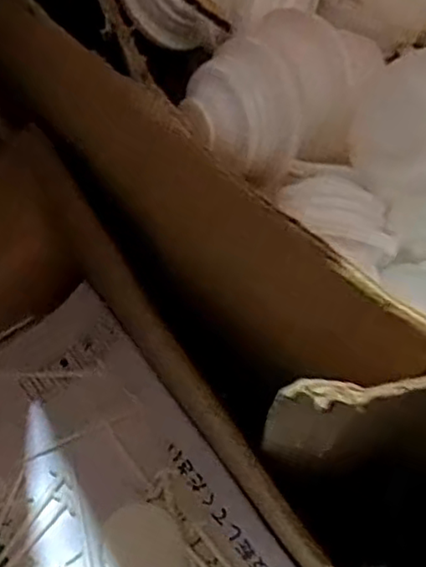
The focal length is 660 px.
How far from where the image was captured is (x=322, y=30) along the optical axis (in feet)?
1.143

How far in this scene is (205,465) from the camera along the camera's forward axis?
0.613m

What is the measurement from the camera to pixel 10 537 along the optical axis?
58.2cm

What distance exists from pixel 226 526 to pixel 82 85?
15.94 inches

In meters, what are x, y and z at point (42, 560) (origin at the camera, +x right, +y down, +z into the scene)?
(-0.159, 0.258, 0.575)

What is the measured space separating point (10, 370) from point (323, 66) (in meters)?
0.443

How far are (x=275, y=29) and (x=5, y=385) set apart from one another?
0.442 m

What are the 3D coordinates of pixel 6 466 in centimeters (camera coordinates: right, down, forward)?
(-20.0, 17.7, 60.5)

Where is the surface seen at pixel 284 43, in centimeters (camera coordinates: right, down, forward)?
(3.3, -11.4, 34.5)

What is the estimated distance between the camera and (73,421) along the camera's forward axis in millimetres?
625

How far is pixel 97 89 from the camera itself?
1.198ft

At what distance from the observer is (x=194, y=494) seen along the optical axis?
604 mm

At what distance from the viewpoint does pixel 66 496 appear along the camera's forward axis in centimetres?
59.7

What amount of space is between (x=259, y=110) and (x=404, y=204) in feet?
0.274

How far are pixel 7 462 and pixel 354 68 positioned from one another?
464 millimetres

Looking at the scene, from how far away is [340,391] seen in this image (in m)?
0.262

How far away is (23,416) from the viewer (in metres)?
0.631
